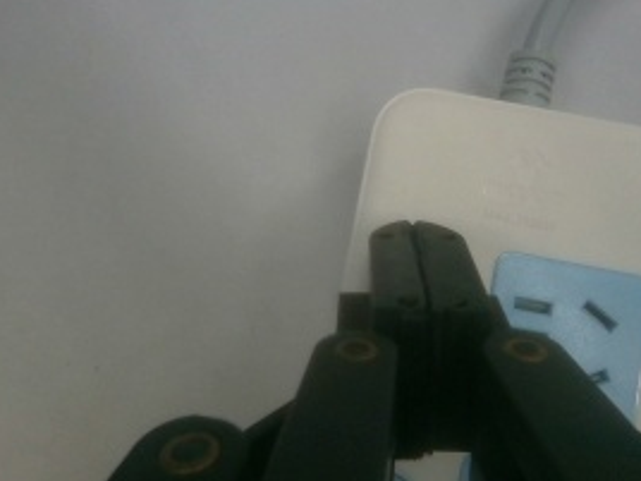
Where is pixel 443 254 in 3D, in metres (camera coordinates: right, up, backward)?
(0.020, -0.002, -0.084)

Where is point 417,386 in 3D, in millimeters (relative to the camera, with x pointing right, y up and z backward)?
(15, -22, -77)

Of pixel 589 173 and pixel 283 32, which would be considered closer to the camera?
pixel 589 173

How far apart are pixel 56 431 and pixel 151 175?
7.1 centimetres

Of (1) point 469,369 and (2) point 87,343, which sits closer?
(1) point 469,369

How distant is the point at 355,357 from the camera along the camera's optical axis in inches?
2.77

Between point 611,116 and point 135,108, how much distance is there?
129 mm

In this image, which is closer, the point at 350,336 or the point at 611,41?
the point at 350,336

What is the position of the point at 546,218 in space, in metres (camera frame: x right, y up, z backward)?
(0.048, 0.005, -0.105)

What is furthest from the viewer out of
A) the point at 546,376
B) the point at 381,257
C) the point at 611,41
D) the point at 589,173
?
the point at 611,41

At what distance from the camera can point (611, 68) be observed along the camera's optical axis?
5.29 inches

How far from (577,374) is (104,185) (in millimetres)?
125

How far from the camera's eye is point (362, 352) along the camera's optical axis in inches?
2.80

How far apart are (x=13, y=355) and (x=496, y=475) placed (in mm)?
128

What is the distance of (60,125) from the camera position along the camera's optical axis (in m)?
0.146

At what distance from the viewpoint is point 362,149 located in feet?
0.453

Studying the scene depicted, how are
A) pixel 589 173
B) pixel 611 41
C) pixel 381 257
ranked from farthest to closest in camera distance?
pixel 611 41, pixel 589 173, pixel 381 257

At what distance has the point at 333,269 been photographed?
5.38 inches

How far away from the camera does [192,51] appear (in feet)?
0.473

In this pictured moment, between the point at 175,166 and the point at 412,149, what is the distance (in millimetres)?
67

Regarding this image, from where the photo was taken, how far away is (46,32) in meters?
0.148

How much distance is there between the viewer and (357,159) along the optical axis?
0.453 ft

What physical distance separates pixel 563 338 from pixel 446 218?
0.113ft
